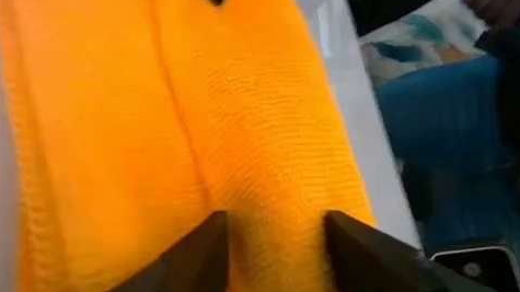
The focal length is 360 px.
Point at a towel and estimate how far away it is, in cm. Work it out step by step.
Position in the image: (175, 119)
Edges: (15, 150), (350, 150)
Size in pixels = 350 - 15 = 335 px
True size: about 9.7 cm
Depth = focal length * true size / size in pixels = 360 * 9.7 / 335 = 10.4 cm
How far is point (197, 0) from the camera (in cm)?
12.6
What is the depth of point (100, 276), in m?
0.090
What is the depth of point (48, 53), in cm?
10.0
